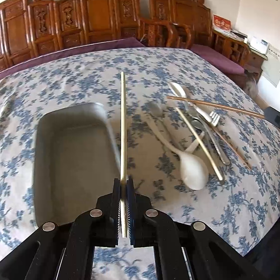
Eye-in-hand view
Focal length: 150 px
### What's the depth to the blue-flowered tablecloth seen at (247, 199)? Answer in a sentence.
The blue-flowered tablecloth seen at (247, 199) has a depth from the camera of 217 millimeters.

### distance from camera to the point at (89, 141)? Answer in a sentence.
The depth of the point at (89, 141) is 266 millimeters.

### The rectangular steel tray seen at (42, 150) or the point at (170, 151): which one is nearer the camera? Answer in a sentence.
In the depth comparison of the rectangular steel tray seen at (42, 150) and the point at (170, 151), the closer one is the rectangular steel tray seen at (42, 150).

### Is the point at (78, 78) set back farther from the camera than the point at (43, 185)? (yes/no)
Yes

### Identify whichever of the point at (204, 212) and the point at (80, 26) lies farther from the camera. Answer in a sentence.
Seen from the camera, of the point at (204, 212) and the point at (80, 26) the further one is the point at (80, 26).

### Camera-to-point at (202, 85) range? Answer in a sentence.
The point at (202, 85) sits 446 millimeters from the camera.

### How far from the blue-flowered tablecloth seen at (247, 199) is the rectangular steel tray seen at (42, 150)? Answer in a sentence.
The straight-line distance between the rectangular steel tray seen at (42, 150) and the blue-flowered tablecloth seen at (247, 199) is 375 millimeters.

